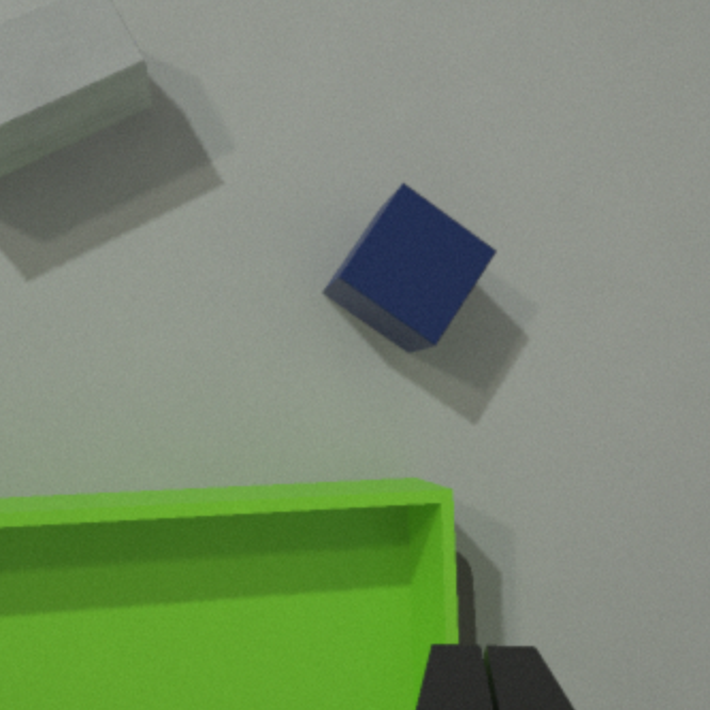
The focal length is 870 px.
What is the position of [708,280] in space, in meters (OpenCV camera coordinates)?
(0.139, -0.029, 0.334)

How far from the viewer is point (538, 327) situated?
0.320 meters

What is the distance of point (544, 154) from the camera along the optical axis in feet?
1.067

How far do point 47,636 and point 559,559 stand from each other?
0.177 m

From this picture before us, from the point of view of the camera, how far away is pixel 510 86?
12.77 inches

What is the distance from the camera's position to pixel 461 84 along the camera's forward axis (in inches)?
12.63

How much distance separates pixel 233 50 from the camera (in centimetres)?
30.6

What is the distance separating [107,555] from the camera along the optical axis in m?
0.285

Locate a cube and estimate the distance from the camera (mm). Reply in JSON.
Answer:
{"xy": [410, 271], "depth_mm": 274}

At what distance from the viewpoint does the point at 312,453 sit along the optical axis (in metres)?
0.303

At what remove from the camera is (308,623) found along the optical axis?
296 mm

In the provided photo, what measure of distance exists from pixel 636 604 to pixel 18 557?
0.716 feet

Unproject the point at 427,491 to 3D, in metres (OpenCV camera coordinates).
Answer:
(0.022, 0.041, 0.261)
